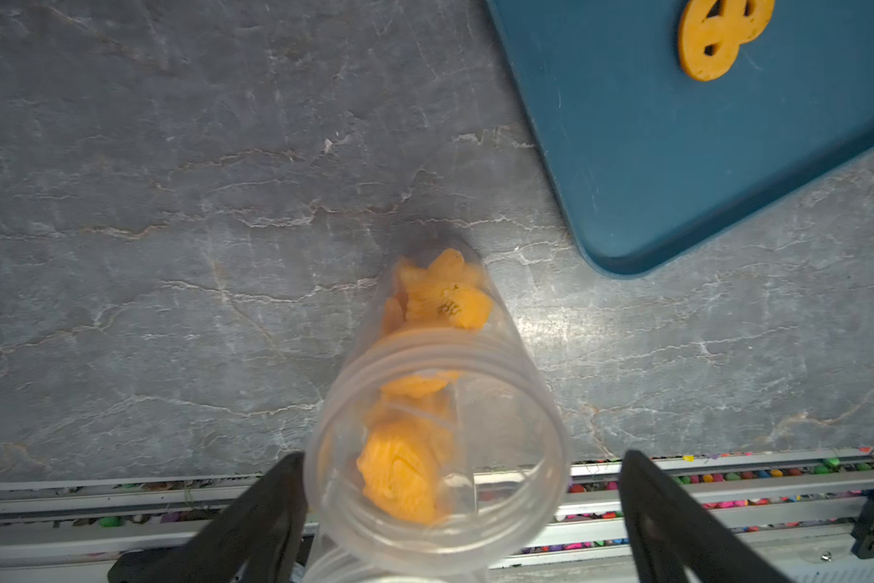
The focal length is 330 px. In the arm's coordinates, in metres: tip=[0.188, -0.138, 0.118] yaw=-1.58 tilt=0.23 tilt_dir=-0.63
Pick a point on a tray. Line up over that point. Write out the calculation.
Tray: at (667, 152)
Going straight down, the gripper lands at: (432, 326)
Offset right in the image ≈ 0.128 m
Offset up in the image ≈ 0.090 m
Image right, in the arm's axes = (cos(yaw), sin(yaw)) = (cos(-1.58), sin(-1.58)) = (-0.009, -1.000)
Image up, in the arm's axes = (-sin(yaw), cos(yaw)) = (1.000, -0.009)
Move = offset right × image right + offset up × image up = 0.128 × (-0.009, -1.000) + 0.090 × (1.000, -0.009) = (0.089, -0.129) m
Target = tip + move = (0.188, -0.138) + (0.089, -0.129) = (0.277, -0.267) m
Distance to move = √(0.089² + (-0.129)²) = 0.157 m
Lined up already (within 0.02 m)? 0.157 ≥ 0.02, so no
